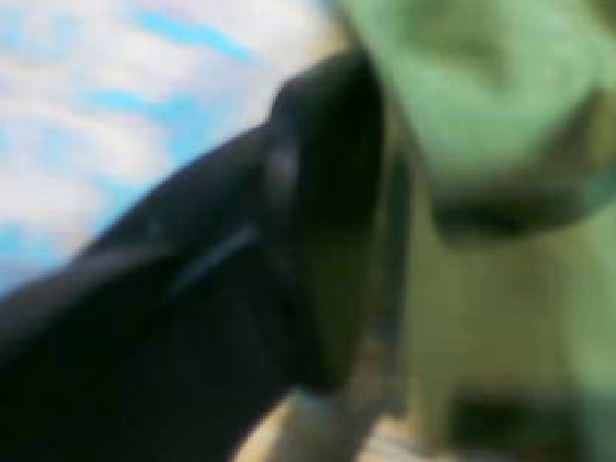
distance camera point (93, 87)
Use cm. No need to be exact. It's about 18 centimeters away.
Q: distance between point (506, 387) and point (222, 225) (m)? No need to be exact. Looks like 0.07 meters.
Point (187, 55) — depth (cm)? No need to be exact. Somewhere near 17 centimeters.
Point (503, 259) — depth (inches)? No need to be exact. Depth: 5 inches.
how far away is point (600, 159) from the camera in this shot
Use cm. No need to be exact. 13 centimeters, roughly.
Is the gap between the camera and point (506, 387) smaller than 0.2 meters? yes
